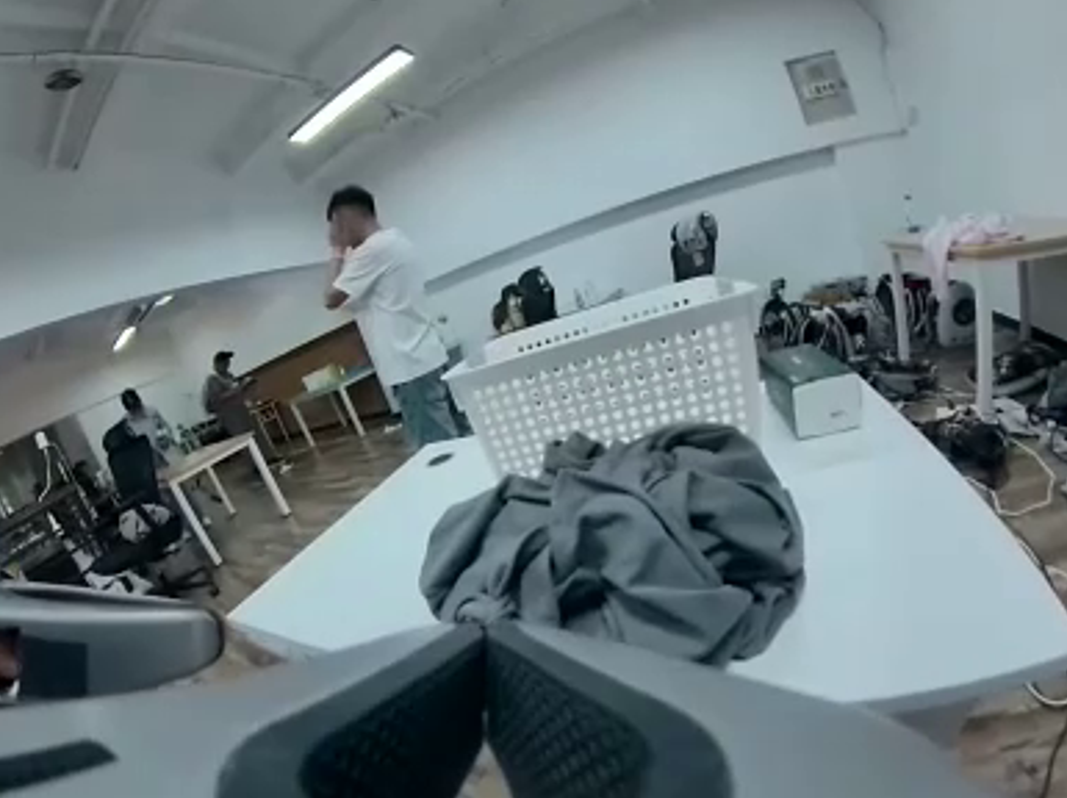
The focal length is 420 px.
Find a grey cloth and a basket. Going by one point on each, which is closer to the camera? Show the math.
Grey cloth: pixel (663, 541), depth ≈ 25.3 cm
Basket: pixel (619, 369), depth ≈ 39.5 cm
Depths: 25.3 < 39.5
Closer: grey cloth
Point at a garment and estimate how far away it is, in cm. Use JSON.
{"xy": [428, 419], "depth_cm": 183.9}
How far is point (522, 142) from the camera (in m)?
3.412
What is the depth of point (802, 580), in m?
0.265
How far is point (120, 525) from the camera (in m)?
2.072
